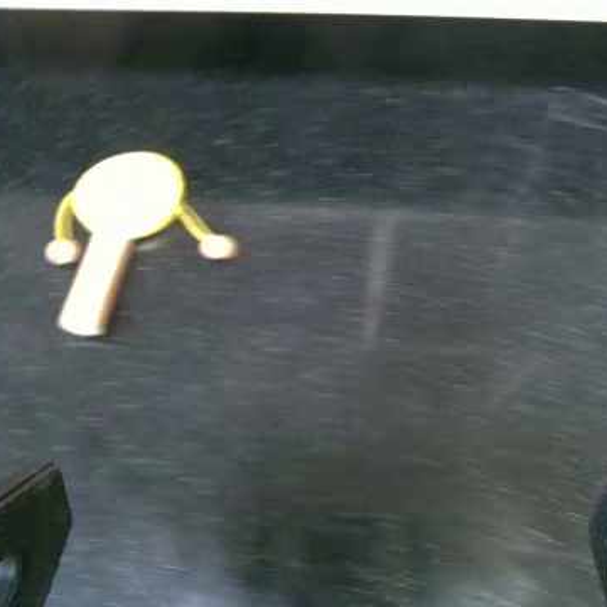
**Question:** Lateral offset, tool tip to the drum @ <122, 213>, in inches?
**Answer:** 4.1 inches left to line up with the drum @ <122, 213>.

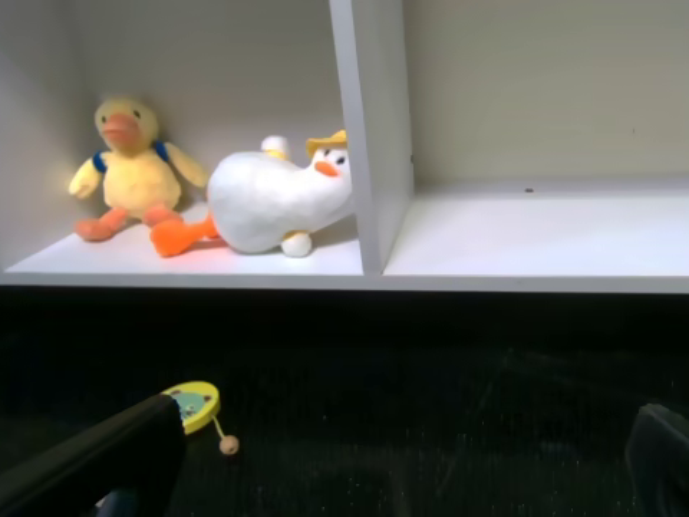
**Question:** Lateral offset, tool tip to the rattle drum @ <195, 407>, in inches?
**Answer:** 6.0 inches left to line up with the rattle drum @ <195, 407>.

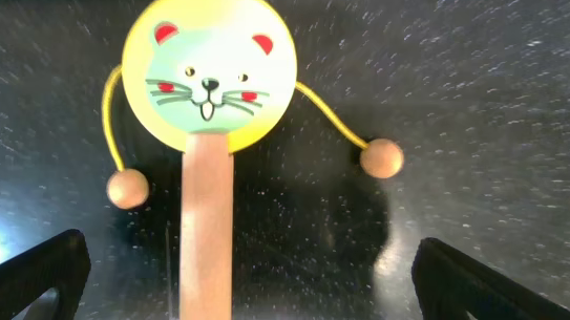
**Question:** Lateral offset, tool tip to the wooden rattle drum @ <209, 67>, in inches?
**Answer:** 0.4 inches left to line up with the wooden rattle drum @ <209, 67>.

